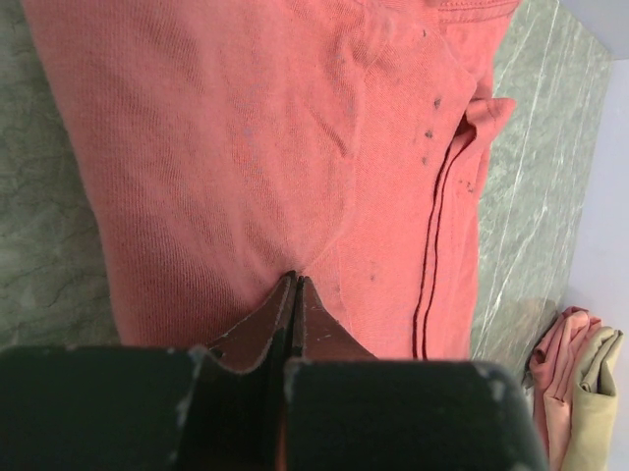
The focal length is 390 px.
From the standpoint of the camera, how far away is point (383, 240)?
19.2cm

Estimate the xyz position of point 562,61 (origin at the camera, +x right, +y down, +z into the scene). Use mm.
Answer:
(249, -176, 379)

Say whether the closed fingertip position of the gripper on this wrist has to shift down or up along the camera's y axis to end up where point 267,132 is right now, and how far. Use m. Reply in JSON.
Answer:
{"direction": "up", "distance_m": 0.052}

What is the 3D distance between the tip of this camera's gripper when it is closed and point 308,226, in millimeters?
23

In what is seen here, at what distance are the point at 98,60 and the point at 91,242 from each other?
4.6cm

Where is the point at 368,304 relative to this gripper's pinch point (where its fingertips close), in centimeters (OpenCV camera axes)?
(3.3, 1.6, 4.3)

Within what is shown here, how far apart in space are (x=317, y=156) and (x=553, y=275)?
0.55 m

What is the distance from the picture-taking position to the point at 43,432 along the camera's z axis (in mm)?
30

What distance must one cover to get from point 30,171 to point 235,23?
2.56 inches

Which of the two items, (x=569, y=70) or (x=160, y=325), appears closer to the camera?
(x=160, y=325)

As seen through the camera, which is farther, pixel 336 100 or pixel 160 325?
pixel 336 100

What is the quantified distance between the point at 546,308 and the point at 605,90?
1.119 feet

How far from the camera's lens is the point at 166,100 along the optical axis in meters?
0.10

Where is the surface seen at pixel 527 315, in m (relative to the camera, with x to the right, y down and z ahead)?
(0.268, 0.097, 0.477)

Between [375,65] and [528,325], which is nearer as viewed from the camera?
[375,65]

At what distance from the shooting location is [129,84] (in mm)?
87

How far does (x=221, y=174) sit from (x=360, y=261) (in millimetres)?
90

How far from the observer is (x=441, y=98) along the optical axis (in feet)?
0.66

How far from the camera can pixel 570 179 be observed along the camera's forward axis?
512 millimetres

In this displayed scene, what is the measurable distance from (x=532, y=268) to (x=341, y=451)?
490mm

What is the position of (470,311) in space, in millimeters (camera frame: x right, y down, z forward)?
(123, 58, 299)

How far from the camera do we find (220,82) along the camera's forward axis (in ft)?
0.35

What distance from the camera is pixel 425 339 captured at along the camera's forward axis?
0.799 feet

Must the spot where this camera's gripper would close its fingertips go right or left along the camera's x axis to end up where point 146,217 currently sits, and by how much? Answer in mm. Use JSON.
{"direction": "left", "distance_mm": 35}

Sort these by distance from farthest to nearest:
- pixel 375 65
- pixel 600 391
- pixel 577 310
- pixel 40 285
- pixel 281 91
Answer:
pixel 577 310 > pixel 600 391 > pixel 375 65 > pixel 281 91 > pixel 40 285

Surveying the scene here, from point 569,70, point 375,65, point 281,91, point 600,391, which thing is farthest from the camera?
point 600,391

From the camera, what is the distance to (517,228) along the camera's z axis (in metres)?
0.38
